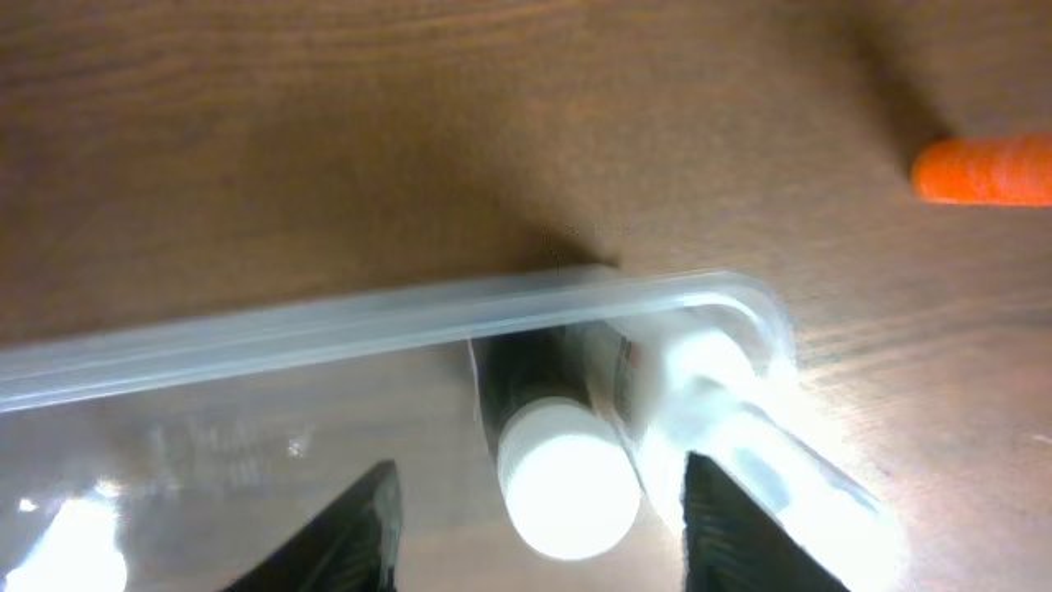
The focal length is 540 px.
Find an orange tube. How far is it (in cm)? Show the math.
Location: (970, 171)
Endpoints: (982, 140), (982, 204)
Span in the image = 204 - 140 = 64 px
True span ~ 2.5 cm
Distance = focal length * true span / span in the image = 540 * 2.5 / 64 = 21.1 cm
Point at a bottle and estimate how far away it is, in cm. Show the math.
Location: (564, 467)
Endpoints: (495, 459), (609, 426)
Span in the image = sqrt((609 - 495)**2 + (459 - 426)**2) = 119 px
True span ~ 2.8 cm
Distance = focal length * true span / span in the image = 540 * 2.8 / 119 = 12.7 cm
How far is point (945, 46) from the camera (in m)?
0.228
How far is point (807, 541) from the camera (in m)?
0.096
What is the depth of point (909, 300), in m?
0.251
